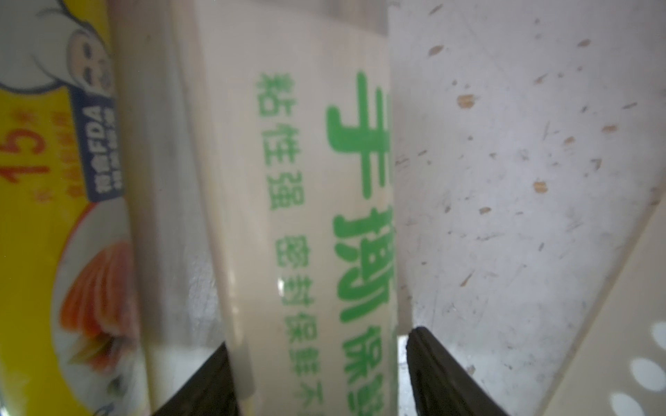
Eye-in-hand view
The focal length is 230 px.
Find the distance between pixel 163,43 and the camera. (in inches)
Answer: Depth: 2.9in.
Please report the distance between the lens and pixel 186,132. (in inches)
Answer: Maybe 3.2in.
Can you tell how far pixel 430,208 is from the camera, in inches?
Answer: Its depth is about 3.6in.
